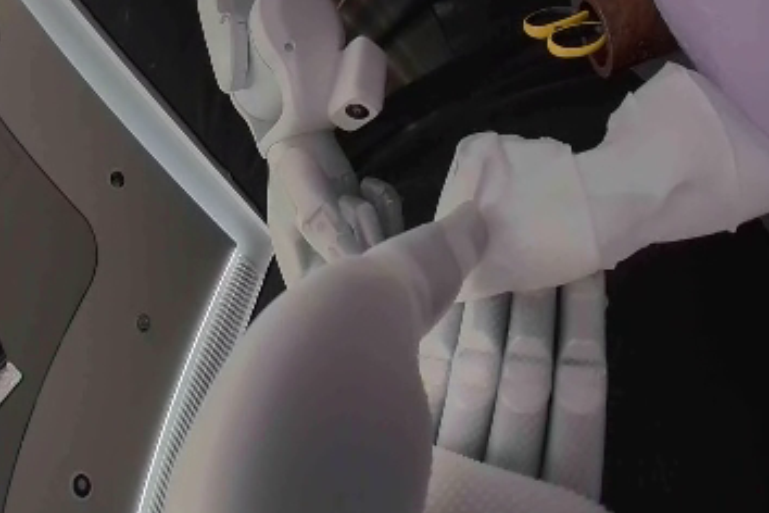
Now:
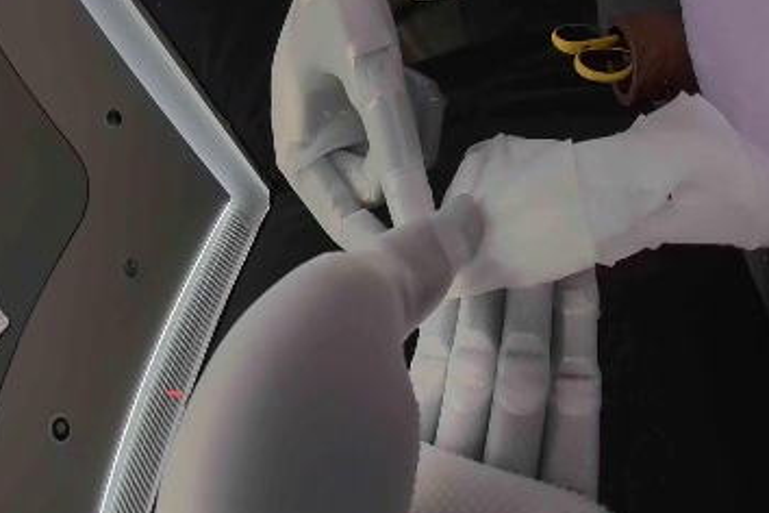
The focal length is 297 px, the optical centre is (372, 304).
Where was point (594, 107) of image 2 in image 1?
[581, 96]
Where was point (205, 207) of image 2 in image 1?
[212, 257]
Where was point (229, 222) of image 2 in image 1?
[236, 270]
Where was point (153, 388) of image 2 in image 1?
[172, 438]
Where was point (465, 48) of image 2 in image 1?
[450, 64]
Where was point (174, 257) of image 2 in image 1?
[185, 309]
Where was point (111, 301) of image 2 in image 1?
[126, 356]
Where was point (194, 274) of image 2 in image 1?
[206, 324]
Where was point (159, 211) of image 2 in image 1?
[167, 265]
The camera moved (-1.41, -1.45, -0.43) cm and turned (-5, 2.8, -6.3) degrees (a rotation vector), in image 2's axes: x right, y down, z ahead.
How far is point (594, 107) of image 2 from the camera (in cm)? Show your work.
In image 1: (581, 96)
Lens distortion: too large to triangulate
Depth by eye ≈ 69.4 cm
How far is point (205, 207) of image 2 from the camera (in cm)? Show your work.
In image 1: (212, 257)
Lens distortion: too large to triangulate
Depth by eye ≈ 129.3 cm
